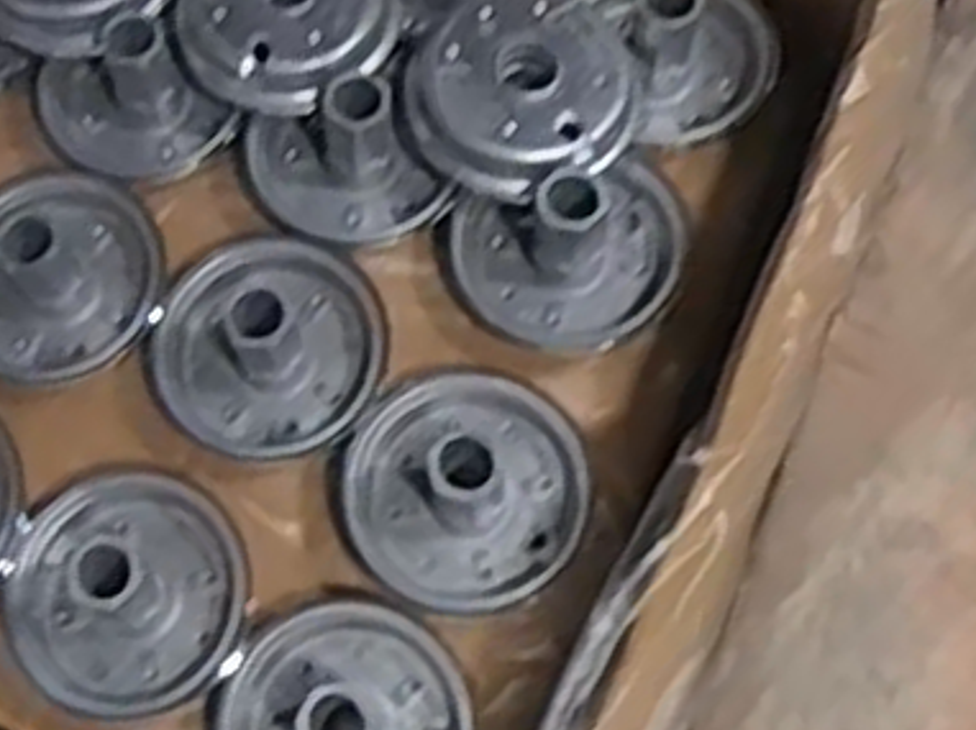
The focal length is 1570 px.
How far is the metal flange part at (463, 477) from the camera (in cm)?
57.1
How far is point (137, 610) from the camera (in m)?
0.548
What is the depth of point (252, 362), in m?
0.582
